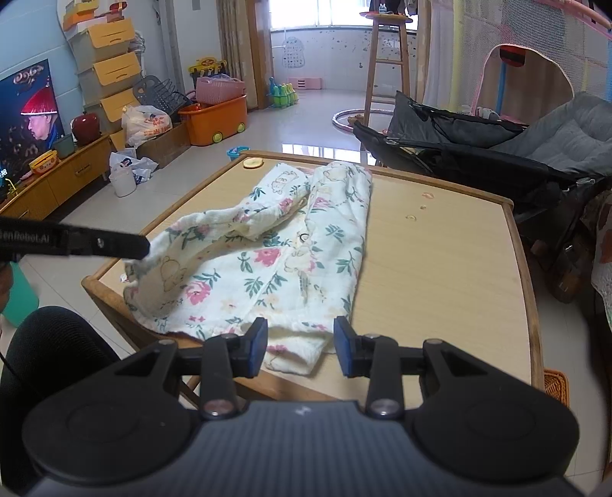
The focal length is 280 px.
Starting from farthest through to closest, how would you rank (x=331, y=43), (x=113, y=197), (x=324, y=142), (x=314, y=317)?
(x=331, y=43), (x=324, y=142), (x=113, y=197), (x=314, y=317)

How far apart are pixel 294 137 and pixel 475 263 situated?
1917mm

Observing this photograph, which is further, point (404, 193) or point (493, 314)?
point (404, 193)

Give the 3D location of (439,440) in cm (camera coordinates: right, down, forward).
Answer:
(2.7, 3.6, 4.2)

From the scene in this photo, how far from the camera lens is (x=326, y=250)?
0.26m

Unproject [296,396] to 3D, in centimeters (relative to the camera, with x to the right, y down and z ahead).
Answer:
(-0.3, 9.9, 18.2)

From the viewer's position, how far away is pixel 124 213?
4.323 feet

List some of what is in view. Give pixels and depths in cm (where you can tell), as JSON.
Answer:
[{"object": "floral garment", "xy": [268, 264], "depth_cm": 28.4}, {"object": "stool", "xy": [386, 57]}, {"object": "grey recliner", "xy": [536, 145]}, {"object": "wooden table", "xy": [440, 268], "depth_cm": 27.5}]

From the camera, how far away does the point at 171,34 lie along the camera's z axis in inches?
70.10

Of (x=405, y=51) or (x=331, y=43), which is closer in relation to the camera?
(x=405, y=51)

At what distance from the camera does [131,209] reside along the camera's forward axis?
52.99 inches

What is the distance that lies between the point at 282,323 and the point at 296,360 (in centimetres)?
3.0

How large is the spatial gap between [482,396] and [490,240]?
0.33 meters

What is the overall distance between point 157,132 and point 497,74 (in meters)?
2.60

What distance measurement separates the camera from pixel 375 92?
3287mm

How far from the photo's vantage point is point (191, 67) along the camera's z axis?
6.634ft

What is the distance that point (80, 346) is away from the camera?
242mm

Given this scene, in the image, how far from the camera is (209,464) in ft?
0.12
